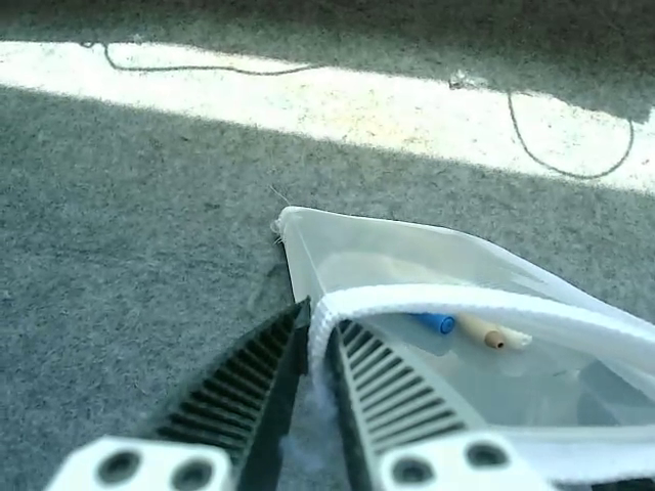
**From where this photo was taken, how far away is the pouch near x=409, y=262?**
Looks like 29.8 centimeters.

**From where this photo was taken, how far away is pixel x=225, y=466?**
Looks like 7.2 centimeters.

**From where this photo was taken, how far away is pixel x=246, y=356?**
Looks like 10.8 centimeters.

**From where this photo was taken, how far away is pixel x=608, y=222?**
Looks like 33.4 centimeters.

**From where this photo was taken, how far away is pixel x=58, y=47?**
Looks like 34.7 centimeters.

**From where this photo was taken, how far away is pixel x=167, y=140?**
Looks like 33.0 centimeters.

